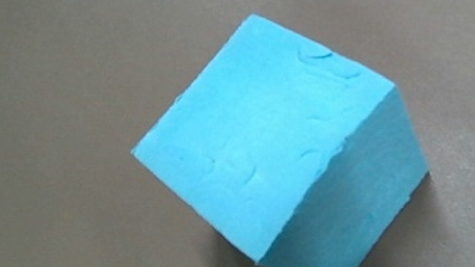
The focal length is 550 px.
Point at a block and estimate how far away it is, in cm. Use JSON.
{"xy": [288, 144], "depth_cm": 14.9}
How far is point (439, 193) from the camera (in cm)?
19.4
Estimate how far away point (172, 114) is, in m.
0.170
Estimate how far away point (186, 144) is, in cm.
16.2
